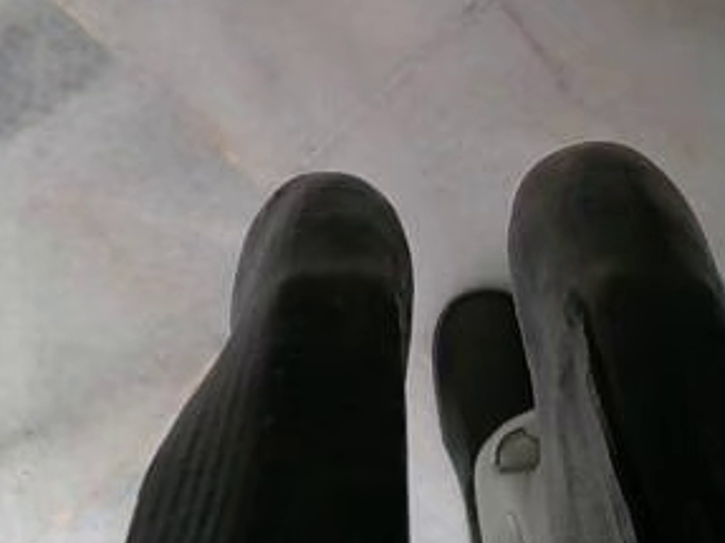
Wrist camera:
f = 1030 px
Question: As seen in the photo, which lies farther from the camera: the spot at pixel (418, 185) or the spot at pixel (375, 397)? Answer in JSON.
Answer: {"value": "spot at pixel (418, 185)"}

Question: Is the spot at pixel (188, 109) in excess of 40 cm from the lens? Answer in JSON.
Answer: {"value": true}

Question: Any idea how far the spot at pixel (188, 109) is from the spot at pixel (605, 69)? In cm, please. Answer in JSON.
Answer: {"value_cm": 26.2}

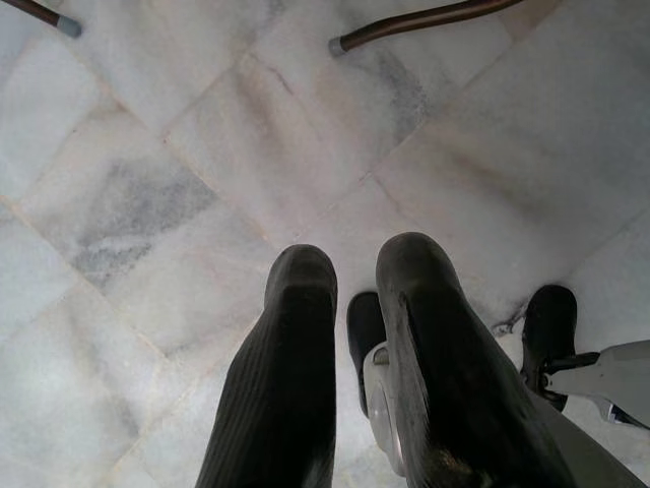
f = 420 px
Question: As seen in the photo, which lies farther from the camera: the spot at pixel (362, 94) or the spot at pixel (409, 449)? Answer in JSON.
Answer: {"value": "spot at pixel (362, 94)"}

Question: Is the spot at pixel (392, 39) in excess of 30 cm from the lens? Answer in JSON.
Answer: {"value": true}

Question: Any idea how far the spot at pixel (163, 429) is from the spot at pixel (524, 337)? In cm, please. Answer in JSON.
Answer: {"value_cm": 57.5}

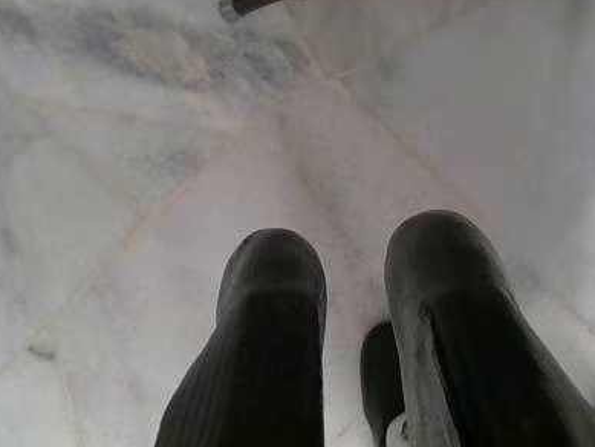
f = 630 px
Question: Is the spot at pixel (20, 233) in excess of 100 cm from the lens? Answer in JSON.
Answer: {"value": false}

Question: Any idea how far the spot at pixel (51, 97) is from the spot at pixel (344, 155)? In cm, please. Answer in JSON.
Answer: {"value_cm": 32.7}

